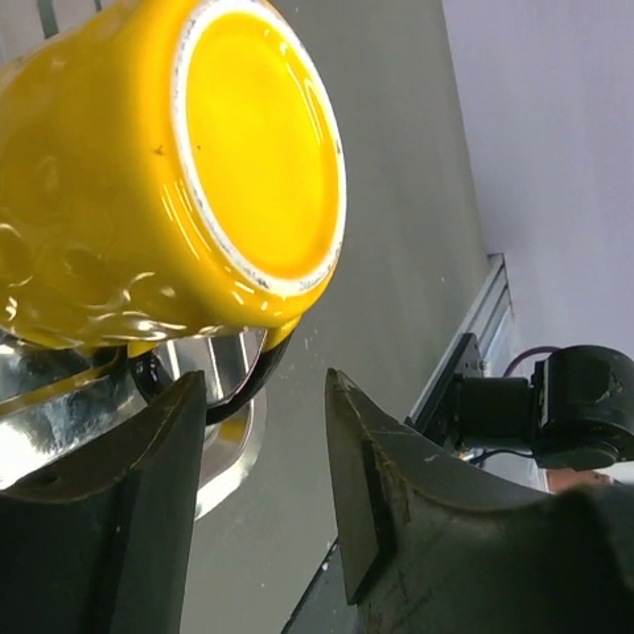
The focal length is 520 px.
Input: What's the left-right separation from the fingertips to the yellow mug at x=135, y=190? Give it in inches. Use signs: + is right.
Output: -0.9
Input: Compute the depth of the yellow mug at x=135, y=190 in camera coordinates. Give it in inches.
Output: 3.7
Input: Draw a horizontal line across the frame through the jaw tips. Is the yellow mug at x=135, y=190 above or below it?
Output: above
